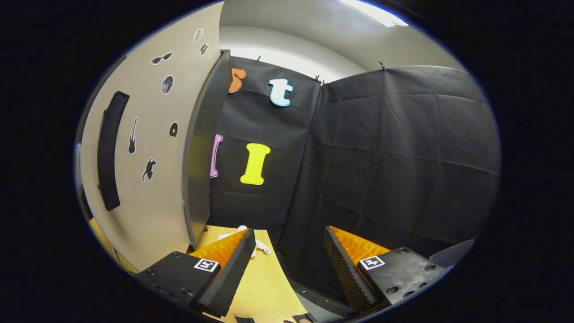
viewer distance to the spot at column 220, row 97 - 495 millimeters
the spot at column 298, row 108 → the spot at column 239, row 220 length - 1003 millimeters
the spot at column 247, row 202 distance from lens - 922 millimeters
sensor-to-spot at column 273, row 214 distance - 1026 millimeters
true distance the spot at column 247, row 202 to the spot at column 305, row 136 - 661 millimeters
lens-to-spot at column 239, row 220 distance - 919 millimeters
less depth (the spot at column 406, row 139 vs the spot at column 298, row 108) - the spot at column 406, row 139
